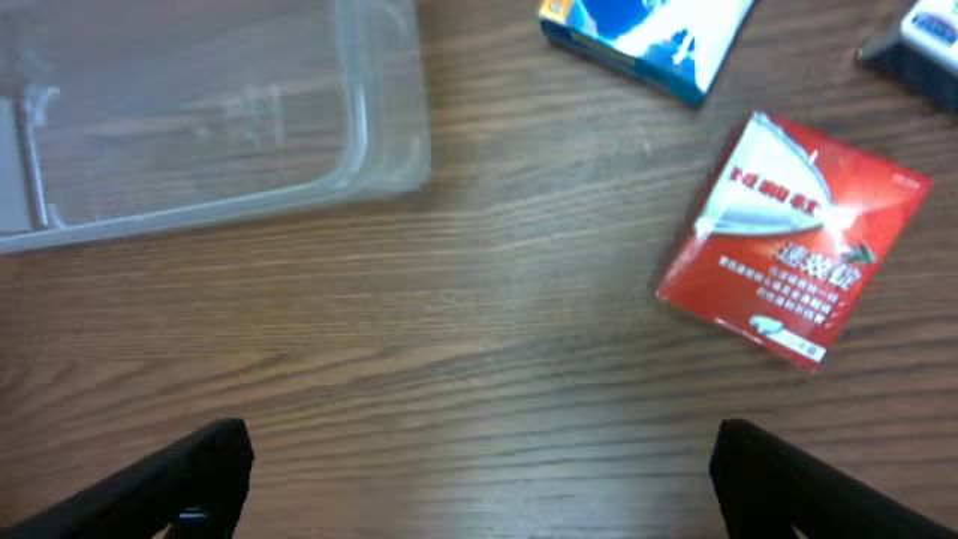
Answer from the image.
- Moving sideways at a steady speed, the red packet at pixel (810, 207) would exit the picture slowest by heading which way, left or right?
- Left
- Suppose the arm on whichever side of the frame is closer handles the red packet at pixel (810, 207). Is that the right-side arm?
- Yes
